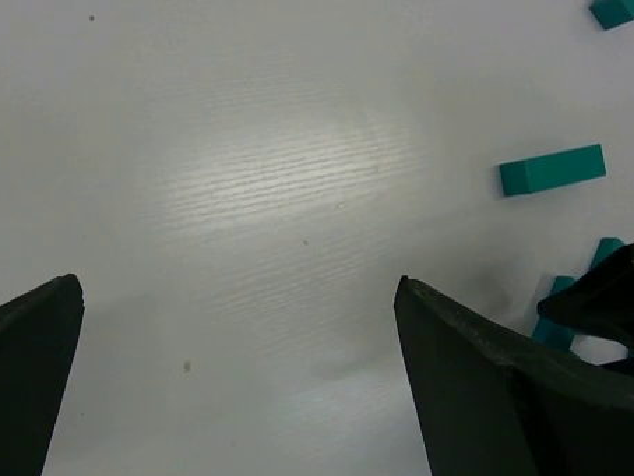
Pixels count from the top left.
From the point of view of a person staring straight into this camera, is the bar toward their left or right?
left
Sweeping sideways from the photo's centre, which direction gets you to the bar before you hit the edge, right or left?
right
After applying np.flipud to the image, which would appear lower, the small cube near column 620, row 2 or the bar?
the small cube
